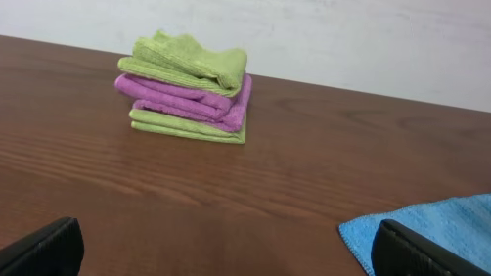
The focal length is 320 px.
Which way across the photo must the sky-blue cloth at (x=481, y=224) be dragged so that it reaches the light green cloth at (x=170, y=61)? Answer right or left. left
If the light green cloth at (x=170, y=61) were slid to the sky-blue cloth at (x=481, y=224), which way would it move in the image, down or up? down
